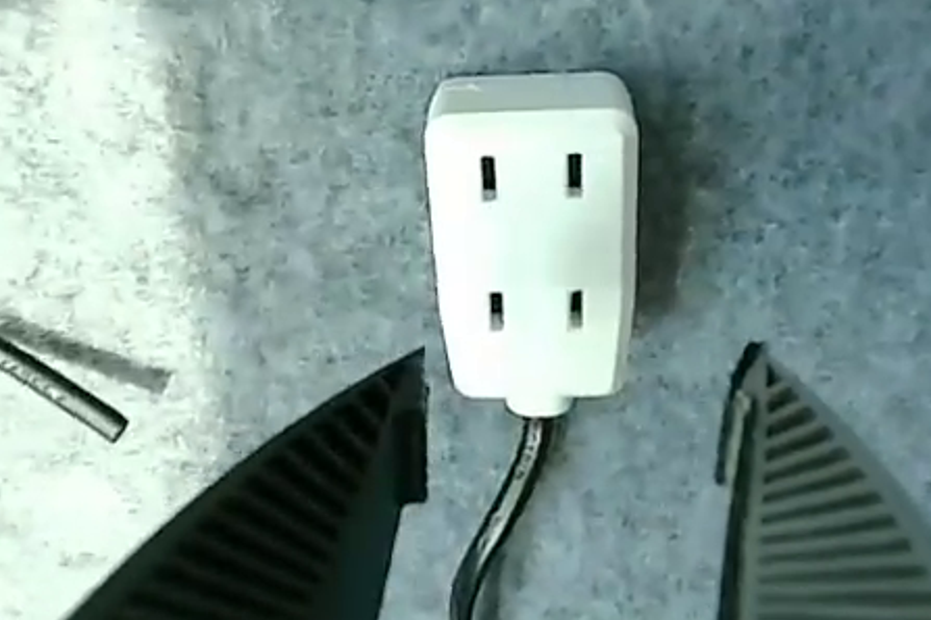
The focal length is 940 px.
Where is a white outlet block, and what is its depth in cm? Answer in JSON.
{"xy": [532, 234], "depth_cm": 13.6}
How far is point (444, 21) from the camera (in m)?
0.141
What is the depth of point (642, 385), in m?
0.169
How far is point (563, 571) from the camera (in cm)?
18.7
